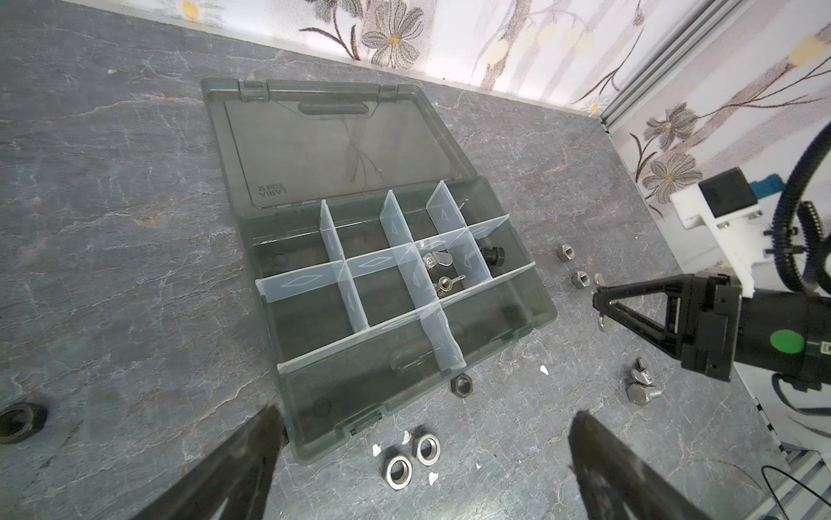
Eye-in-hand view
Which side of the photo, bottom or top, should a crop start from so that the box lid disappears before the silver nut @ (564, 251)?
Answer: Top.
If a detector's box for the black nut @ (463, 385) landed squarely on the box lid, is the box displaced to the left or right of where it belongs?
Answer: Left.
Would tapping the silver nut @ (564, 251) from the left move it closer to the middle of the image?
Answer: No.
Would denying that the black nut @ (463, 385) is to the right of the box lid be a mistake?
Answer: Yes.
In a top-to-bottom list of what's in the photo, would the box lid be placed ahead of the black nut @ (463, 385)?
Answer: Yes.
